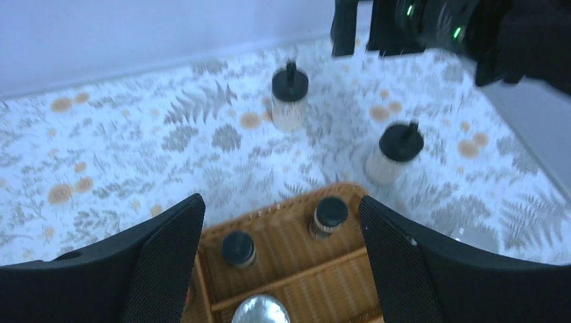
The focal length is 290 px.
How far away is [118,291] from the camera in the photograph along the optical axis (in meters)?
0.071

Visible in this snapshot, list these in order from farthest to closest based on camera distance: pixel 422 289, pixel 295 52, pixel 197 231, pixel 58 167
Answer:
pixel 295 52
pixel 58 167
pixel 197 231
pixel 422 289

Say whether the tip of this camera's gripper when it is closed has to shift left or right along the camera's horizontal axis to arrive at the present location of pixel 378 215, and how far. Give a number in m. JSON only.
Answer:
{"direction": "right", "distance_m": 0.040}

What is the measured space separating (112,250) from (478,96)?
73.2 cm

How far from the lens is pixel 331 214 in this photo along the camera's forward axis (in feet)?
1.227

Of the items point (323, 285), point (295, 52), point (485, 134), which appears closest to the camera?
point (323, 285)

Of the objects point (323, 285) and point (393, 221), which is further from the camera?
point (323, 285)

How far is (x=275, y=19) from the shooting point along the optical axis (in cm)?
63.0

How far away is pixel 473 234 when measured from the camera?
485mm

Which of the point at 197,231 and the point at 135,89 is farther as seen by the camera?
the point at 135,89

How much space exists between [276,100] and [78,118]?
0.403m

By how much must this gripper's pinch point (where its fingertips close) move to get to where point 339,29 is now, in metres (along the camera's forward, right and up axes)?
(0.139, 0.054, 0.154)

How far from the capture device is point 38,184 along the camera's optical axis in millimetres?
505

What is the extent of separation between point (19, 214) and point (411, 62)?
0.819m

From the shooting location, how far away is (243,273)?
1.452 ft

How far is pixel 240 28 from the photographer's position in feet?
2.049

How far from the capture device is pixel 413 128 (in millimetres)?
409

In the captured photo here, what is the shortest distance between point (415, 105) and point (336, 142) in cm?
19.7

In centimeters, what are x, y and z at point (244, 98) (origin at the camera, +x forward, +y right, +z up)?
(60.1, -8.9, 13.7)

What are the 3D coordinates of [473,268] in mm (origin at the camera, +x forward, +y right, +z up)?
(62, 40, -22)

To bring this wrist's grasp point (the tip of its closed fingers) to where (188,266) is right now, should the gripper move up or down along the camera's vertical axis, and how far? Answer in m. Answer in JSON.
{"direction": "down", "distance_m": 0.025}

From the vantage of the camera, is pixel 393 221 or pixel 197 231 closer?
pixel 393 221

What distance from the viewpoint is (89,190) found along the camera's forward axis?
0.502 meters

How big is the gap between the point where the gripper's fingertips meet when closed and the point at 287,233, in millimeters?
334

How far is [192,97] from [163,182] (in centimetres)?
19.2

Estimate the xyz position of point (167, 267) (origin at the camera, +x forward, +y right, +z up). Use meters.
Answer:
(0.100, -0.042, -0.036)

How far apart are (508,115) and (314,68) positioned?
1.418 feet
